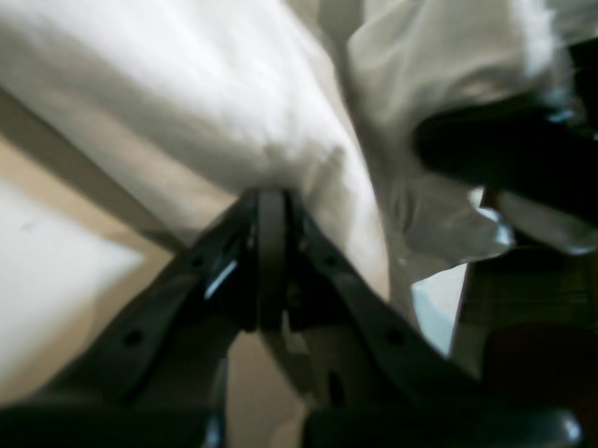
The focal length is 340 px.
- How far into the scene is pixel (7, 376), counting from the camera?
- Somewhere near 7.8 centimetres.
- If you measured straight from pixel (316, 246) to pixel (7, 339) with a ruler, what would you get?
- My estimate is 8.3 centimetres.
- Please determine how far apart pixel (7, 376) and pixel (35, 233) are.
- Straight line: 3.7 centimetres.
- What distance separates pixel (316, 246) from the camera?
- Estimated at 9.1 centimetres.
- what depth is pixel (35, 233) at
- I'd estimate 8.8 centimetres.
- How far away does pixel (7, 339) sit from the point where this was shot?
- Pixel (7, 339) sits about 7.9 centimetres away.
